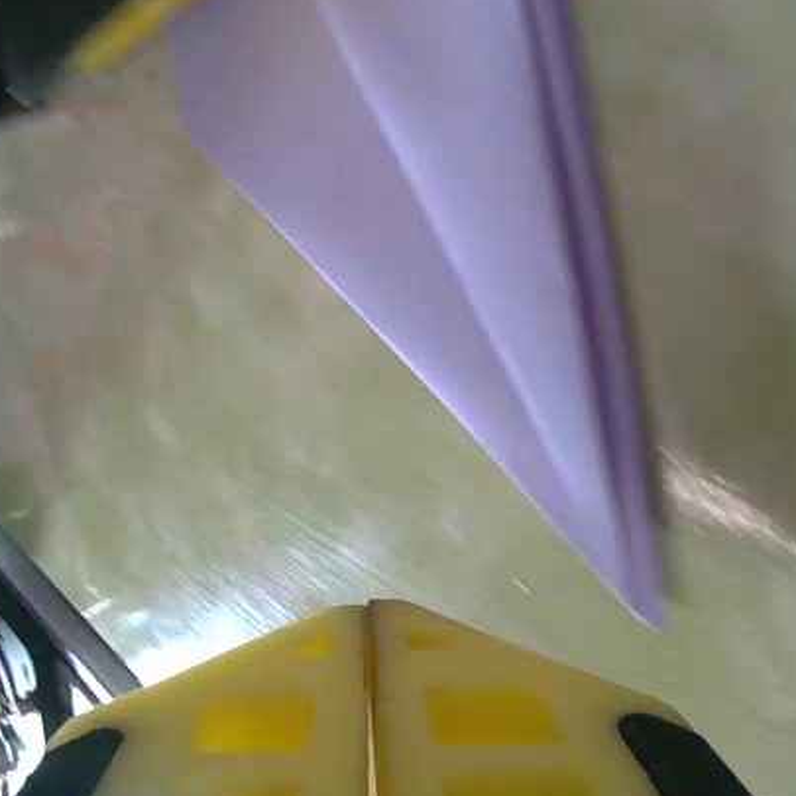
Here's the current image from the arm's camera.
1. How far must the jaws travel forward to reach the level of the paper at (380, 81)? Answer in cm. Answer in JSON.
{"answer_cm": 7.2}
